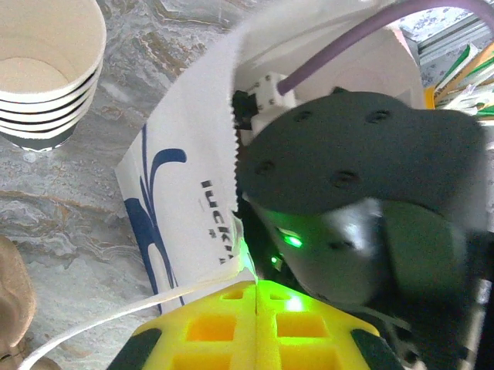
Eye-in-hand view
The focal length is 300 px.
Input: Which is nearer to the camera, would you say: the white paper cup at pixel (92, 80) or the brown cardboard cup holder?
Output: the white paper cup
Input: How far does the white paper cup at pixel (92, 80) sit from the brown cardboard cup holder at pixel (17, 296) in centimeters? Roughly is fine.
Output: 18 centimeters
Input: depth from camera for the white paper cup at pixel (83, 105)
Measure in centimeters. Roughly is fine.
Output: 22 centimeters
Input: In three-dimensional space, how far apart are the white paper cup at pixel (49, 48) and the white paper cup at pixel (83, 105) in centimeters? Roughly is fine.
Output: 6 centimeters
